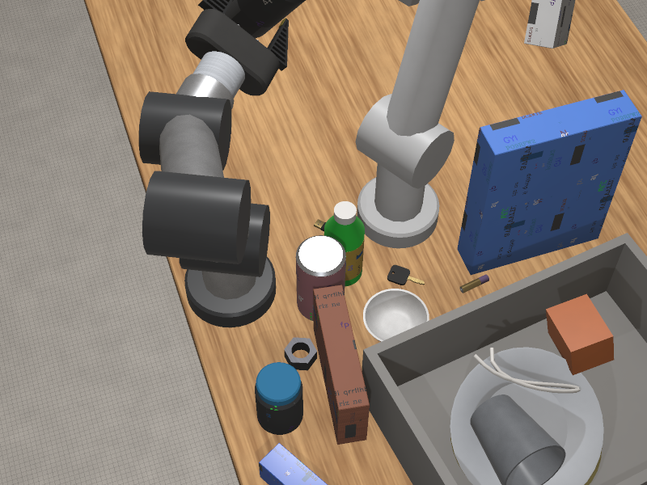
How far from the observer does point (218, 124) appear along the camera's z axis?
1411 millimetres

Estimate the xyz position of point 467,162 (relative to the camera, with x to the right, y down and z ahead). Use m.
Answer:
(0.222, -0.123, 1.701)

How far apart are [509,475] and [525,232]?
1.198ft

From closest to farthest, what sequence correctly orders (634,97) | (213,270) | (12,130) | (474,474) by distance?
(474,474), (213,270), (634,97), (12,130)

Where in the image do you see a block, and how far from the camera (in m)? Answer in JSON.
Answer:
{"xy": [580, 334], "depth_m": 1.364}

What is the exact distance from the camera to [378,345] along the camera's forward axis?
1.374 metres

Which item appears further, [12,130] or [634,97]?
[12,130]

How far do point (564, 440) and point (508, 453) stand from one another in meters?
0.146

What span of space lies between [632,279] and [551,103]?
40.2cm

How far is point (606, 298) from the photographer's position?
1.555 meters

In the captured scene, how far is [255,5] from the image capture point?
1.544 metres

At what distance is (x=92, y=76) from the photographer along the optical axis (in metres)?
2.740

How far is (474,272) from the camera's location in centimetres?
157.7

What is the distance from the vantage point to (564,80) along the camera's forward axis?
180.3cm

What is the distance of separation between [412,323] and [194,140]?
410 millimetres

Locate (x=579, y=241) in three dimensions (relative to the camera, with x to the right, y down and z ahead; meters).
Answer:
(0.372, -0.002, 1.606)

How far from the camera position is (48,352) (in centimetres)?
228.5

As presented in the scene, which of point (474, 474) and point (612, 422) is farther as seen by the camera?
point (612, 422)
